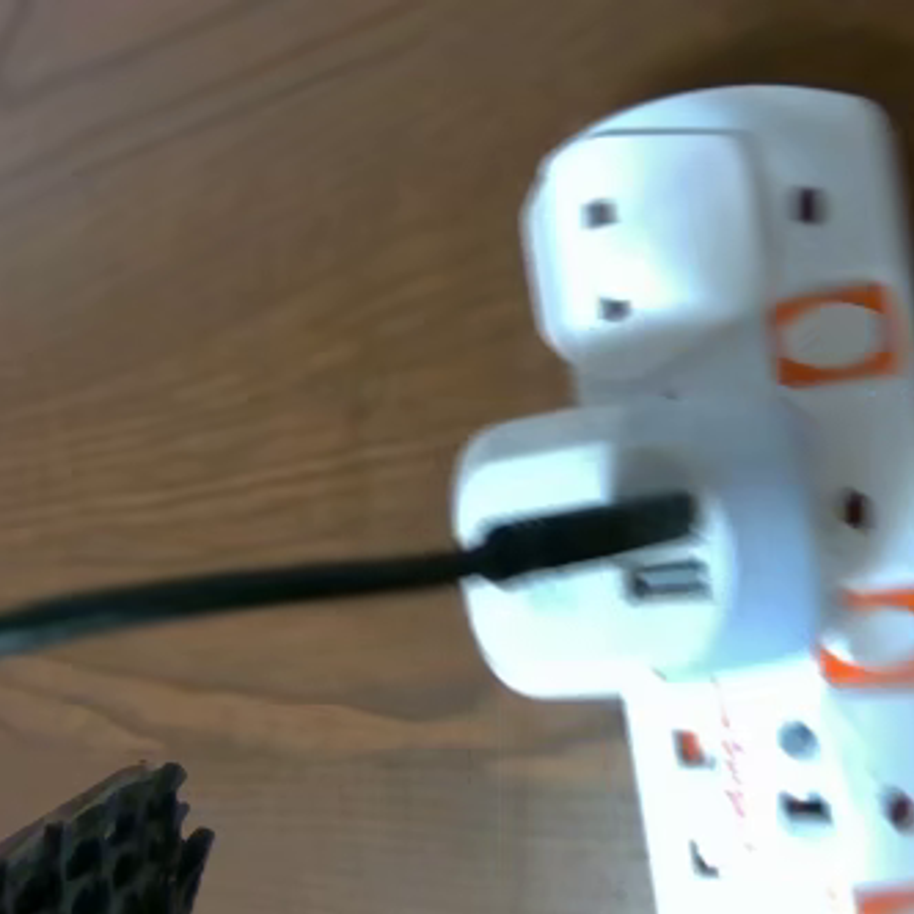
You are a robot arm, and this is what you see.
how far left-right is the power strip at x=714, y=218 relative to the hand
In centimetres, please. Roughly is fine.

right: 2 cm

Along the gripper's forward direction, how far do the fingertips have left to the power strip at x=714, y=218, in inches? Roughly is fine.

about 4 in

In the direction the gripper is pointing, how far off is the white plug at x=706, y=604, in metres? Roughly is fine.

about 0.04 m

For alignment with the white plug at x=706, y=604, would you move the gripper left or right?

right

